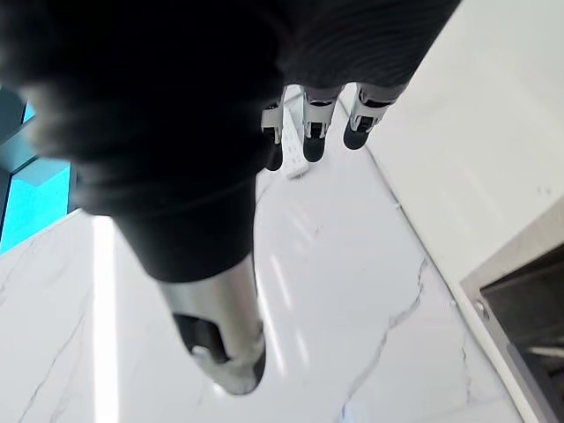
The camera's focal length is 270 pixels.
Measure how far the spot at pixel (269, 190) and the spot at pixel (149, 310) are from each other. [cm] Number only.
44.3

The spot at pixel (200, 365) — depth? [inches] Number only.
3.4

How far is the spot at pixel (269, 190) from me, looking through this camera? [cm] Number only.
71.3

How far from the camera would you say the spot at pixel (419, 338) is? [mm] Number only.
486

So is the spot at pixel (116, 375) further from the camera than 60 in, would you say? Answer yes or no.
No

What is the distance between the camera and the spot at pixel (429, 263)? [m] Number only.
0.518

